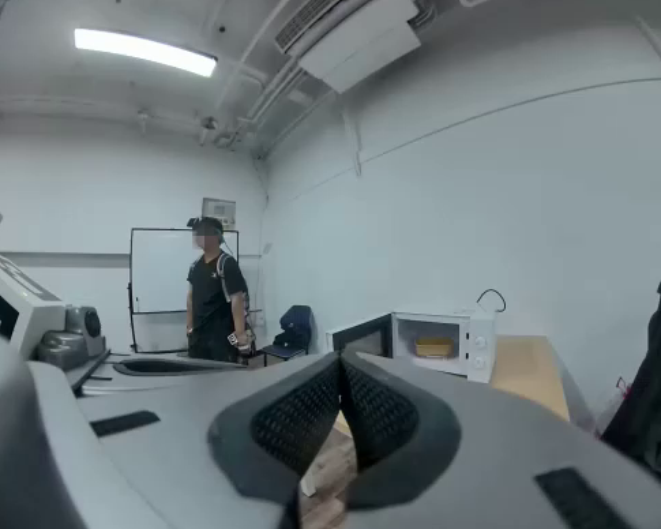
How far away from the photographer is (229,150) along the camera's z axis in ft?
7.955

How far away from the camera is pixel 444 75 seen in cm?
100.5

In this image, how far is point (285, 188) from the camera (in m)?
2.417

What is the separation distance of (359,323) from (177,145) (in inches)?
112.95

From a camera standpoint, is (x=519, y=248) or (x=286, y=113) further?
(x=286, y=113)

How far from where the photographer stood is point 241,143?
2.430 m

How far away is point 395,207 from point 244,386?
1.481 m

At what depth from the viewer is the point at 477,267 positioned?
1027mm

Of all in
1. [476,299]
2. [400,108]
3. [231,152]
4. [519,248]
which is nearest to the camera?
[519,248]

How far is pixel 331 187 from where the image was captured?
1.843 meters

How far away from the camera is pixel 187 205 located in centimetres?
213.0

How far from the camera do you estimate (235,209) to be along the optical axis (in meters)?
2.511

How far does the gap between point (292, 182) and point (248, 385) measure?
2498 mm

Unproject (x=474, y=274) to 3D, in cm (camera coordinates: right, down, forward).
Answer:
(83.6, 7.3, 104.0)

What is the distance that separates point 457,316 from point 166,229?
2615mm

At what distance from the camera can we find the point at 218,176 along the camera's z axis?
7.724 feet

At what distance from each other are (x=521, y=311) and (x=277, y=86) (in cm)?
263.1

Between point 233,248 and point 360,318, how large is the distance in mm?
1508

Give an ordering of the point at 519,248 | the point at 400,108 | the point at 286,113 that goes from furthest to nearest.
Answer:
the point at 286,113, the point at 400,108, the point at 519,248

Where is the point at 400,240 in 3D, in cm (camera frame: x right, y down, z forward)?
(48.6, -16.4, 138.3)

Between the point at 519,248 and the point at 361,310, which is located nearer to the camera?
the point at 519,248

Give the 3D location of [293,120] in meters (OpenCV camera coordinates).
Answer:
(-0.481, -1.756, 2.182)
